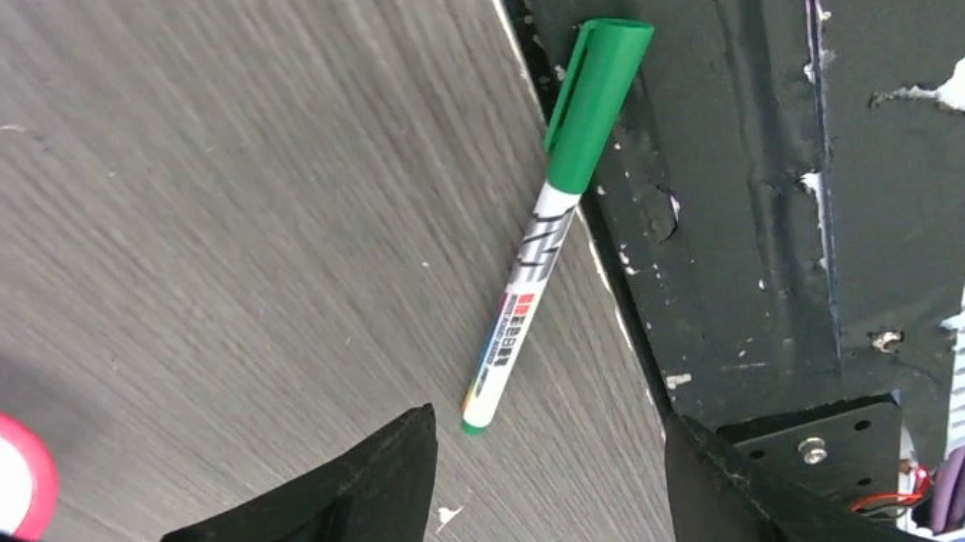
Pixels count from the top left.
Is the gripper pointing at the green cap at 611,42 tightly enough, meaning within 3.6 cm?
No
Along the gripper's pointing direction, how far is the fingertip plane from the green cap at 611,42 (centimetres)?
Looks like 5.4 cm.
